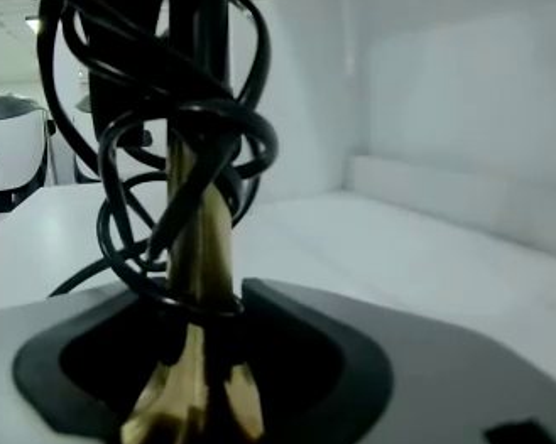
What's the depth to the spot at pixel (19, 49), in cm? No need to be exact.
193 centimetres
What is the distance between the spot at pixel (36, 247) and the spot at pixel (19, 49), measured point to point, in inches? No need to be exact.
183 inches
